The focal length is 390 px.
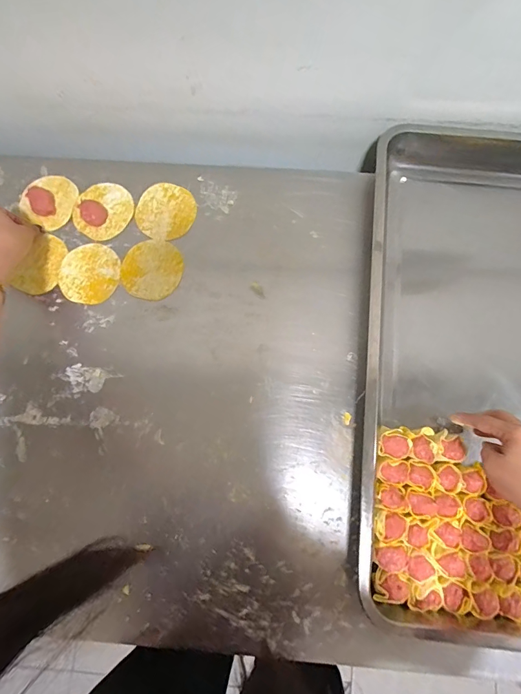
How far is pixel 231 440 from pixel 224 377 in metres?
0.077

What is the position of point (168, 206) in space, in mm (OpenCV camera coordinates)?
(-128, -195, 539)

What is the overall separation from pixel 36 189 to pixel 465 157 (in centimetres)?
58.5

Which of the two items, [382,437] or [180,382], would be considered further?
[180,382]

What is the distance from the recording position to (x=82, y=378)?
1.610ft

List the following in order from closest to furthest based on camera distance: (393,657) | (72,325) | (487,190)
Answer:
(393,657)
(72,325)
(487,190)

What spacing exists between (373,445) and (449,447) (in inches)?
3.53

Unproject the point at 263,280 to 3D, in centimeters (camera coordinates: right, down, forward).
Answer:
(0.4, -8.9, 51.5)

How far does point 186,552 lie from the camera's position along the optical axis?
1.446ft

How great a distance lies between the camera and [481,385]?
1.646ft

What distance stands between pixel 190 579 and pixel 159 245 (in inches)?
16.22

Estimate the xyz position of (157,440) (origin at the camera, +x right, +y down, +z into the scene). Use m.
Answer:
(-0.126, 0.114, 0.474)

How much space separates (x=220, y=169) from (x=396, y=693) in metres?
1.359

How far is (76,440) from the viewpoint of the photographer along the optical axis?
0.476m

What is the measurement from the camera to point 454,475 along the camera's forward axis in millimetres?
426

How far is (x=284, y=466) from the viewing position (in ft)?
1.508

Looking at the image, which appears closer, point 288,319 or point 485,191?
point 288,319

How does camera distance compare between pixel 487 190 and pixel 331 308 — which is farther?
pixel 487 190

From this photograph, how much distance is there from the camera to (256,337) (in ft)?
1.627

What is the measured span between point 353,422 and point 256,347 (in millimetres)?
150

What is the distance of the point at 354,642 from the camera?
41.6cm

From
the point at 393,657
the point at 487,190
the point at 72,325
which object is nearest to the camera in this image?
the point at 393,657

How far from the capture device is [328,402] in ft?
1.568
